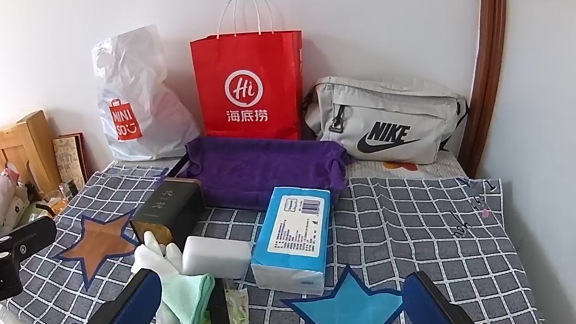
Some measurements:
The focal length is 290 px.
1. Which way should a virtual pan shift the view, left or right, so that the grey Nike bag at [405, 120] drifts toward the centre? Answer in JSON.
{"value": "right"}
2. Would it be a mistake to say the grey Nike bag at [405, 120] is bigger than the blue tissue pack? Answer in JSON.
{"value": "no"}
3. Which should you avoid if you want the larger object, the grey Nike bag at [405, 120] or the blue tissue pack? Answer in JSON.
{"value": "the blue tissue pack"}
